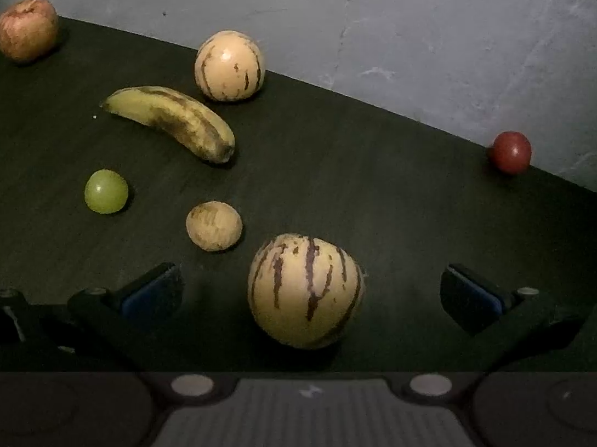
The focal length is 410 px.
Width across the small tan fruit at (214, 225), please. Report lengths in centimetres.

Somewhere near 2.9 cm.

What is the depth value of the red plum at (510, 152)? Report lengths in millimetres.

Estimated at 271 mm.

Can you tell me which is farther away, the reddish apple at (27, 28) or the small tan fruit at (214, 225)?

My answer is the reddish apple.

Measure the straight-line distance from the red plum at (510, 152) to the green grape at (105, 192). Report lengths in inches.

approx 10.6 in

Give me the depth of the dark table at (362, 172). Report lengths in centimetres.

27.0 cm from the camera.

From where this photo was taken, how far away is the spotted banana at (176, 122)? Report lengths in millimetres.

It's roughly 247 mm from the lens.

